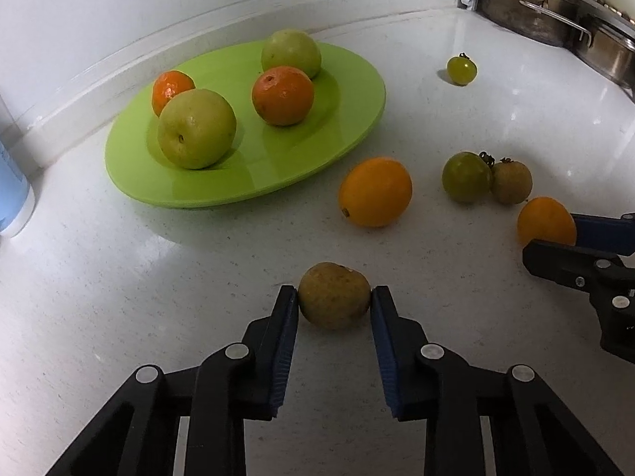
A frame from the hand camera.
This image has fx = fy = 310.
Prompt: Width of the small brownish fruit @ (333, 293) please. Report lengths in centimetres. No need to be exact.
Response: 3

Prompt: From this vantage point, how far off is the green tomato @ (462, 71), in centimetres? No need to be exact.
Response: 23

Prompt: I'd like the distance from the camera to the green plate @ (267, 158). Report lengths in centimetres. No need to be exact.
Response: 17

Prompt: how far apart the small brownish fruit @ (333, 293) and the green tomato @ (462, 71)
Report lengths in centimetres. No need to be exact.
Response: 23

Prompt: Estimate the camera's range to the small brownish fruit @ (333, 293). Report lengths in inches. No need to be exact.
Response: 4

